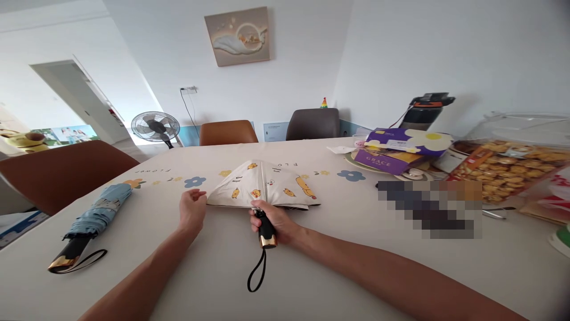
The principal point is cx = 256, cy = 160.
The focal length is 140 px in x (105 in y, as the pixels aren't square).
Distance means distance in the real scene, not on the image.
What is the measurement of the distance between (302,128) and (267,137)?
0.665m

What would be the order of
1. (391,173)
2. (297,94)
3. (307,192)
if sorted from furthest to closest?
(297,94) > (391,173) > (307,192)

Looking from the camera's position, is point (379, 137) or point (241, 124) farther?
point (241, 124)

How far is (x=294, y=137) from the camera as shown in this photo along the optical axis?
4.375ft

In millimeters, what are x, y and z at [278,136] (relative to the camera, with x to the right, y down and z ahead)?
(296, -434, 1866)

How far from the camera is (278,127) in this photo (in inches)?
68.43

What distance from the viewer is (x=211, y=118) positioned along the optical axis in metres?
1.703

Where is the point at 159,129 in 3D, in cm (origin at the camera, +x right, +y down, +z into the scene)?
(-104.7, -44.5, 148.7)

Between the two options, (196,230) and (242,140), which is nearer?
(196,230)

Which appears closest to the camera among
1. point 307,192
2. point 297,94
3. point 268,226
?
point 268,226

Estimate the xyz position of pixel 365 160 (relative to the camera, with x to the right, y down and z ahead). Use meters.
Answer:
(0.370, 0.000, 0.467)

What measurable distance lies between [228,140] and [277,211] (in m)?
0.887

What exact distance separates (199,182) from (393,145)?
2.156 feet

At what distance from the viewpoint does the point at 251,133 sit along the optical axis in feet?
3.468

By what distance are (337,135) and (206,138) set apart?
1136mm

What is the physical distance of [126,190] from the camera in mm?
458

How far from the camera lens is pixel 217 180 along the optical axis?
0.508 metres

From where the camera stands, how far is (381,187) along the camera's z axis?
0.381 meters

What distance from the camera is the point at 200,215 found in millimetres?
293

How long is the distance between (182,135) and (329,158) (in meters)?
1.821

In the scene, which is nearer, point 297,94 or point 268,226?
point 268,226

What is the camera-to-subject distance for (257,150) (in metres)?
0.730

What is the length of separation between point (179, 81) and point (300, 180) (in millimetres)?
1787
